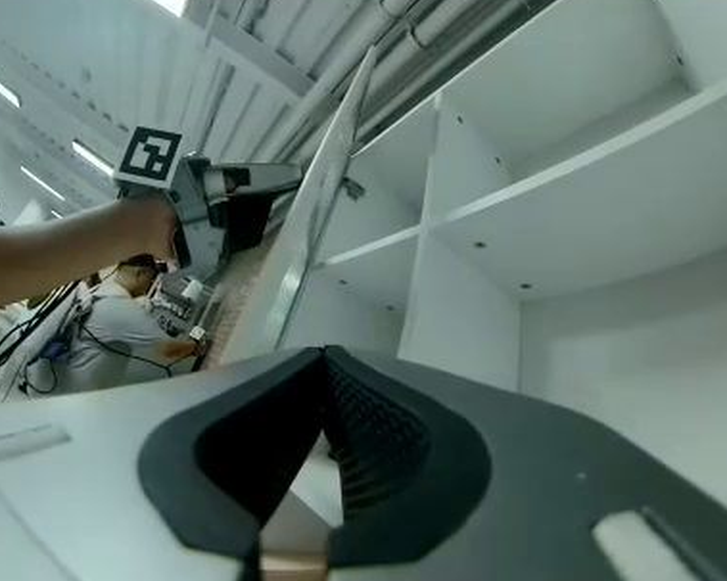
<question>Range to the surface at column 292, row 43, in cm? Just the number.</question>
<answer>117.0</answer>
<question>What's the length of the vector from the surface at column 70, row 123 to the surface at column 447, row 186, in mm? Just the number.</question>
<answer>4030</answer>
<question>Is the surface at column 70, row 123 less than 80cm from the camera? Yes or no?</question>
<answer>no</answer>
